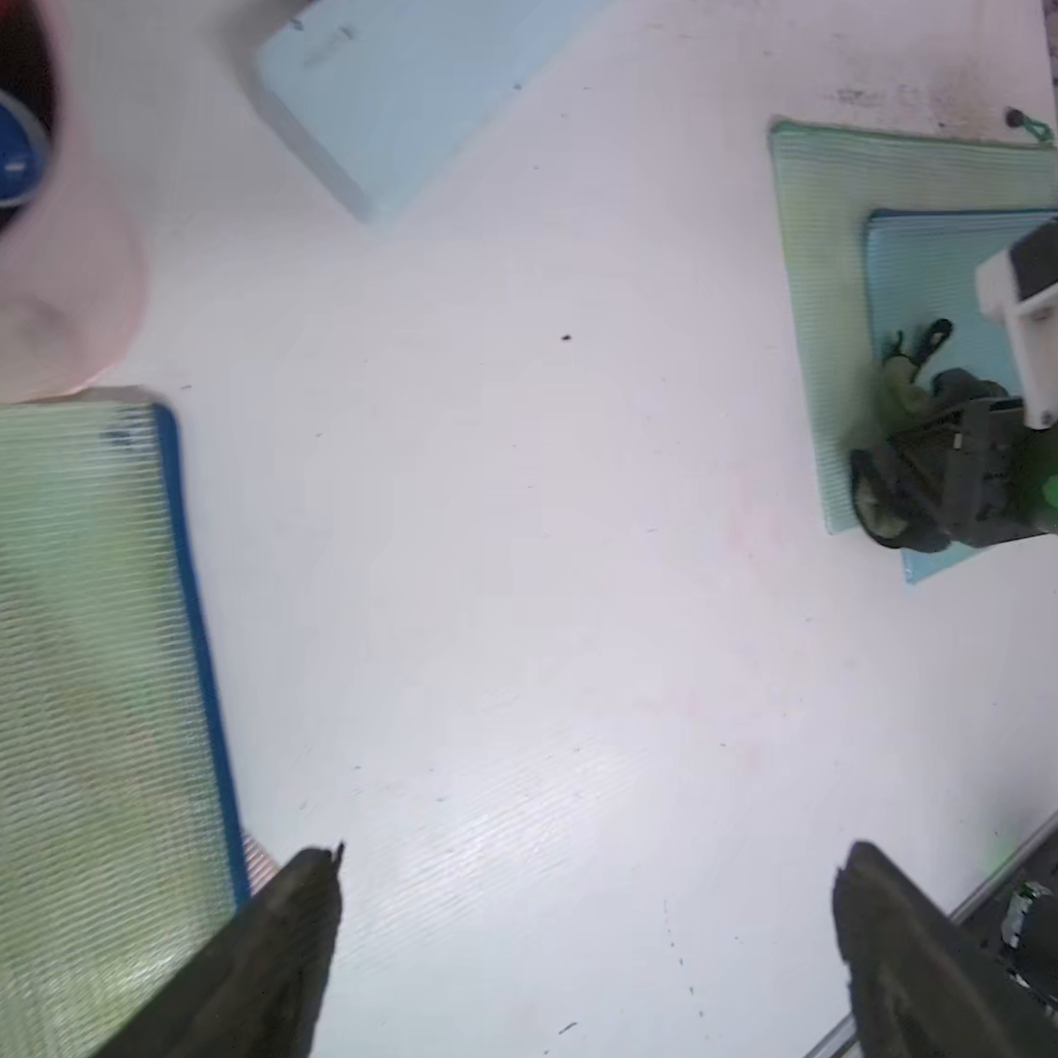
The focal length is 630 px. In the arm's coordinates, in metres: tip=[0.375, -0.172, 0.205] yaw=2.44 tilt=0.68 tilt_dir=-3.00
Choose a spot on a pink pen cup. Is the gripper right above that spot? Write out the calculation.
Pink pen cup: pixel (97, 261)
Spot straight below the gripper: (379, 660)
Gap right in the picture ≈ -0.084 m
Gap up in the picture ≈ 0.119 m
Picture right, in the arm's axes = (cos(yaw), sin(yaw)) = (cos(2.44), sin(2.44)) = (-0.764, 0.645)
Picture up, in the arm's axes = (-sin(yaw), cos(yaw)) = (-0.645, -0.764)
Move = gap right · picture right + gap up · picture up = -0.084 · (-0.764, 0.645) + 0.119 · (-0.645, -0.764) = (-0.013, -0.145) m
Goal = tip + move = (0.375, -0.172) + (-0.013, -0.145) = (0.362, -0.317) m
Distance to move = √((-0.013)² + (-0.145)²) = 0.146 m
Lined up (within 0.02 m)? 0.146 ≥ 0.02, so no
